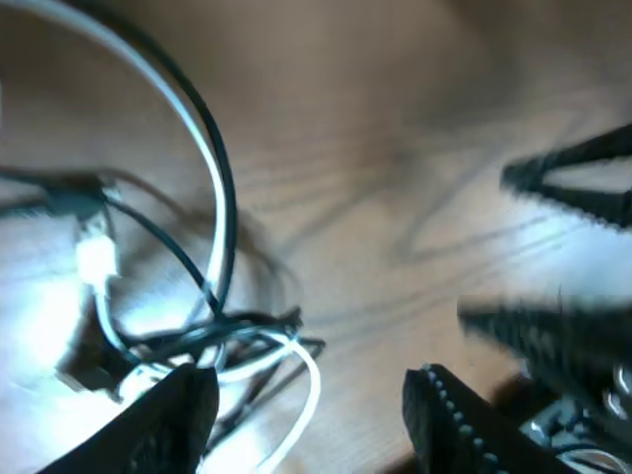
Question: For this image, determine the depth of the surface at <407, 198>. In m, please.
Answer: 0.256 m

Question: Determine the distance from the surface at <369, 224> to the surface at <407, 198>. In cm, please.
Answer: 3.0 cm

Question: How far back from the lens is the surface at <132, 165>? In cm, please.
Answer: 18.2 cm

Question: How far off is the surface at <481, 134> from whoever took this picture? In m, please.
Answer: 0.273 m

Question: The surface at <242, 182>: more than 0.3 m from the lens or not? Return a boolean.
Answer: False

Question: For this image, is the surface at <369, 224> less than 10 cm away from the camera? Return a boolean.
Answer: False

